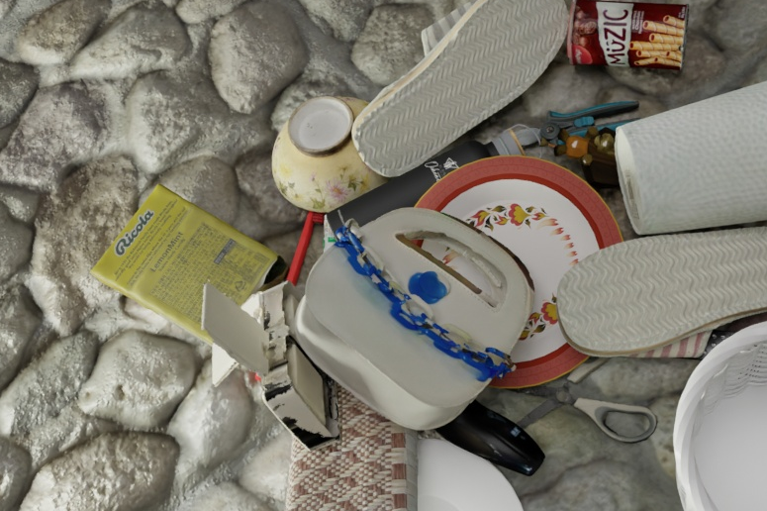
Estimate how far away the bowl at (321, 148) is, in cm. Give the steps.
Edges: (327, 96), (327, 213)
Actual span ≈ 12.5 cm
Apparent span = 213 − 96 = 117 px
Focal length ≈ 910 px
Distance from the camera = focal length × actual span ÷ apparent span = 910 × 12.5 ÷ 117 = 97.2 cm
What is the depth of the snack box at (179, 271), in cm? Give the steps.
Edges: (124, 226), (248, 298)
Actual span ≈ 15.2 cm
Apparent span = √((248 − 124)² + (298 − 226)²) = 143 px
Distance from the camera = focal length × actual span ÷ apparent span = 910 × 15.2 ÷ 143 = 96.7 cm
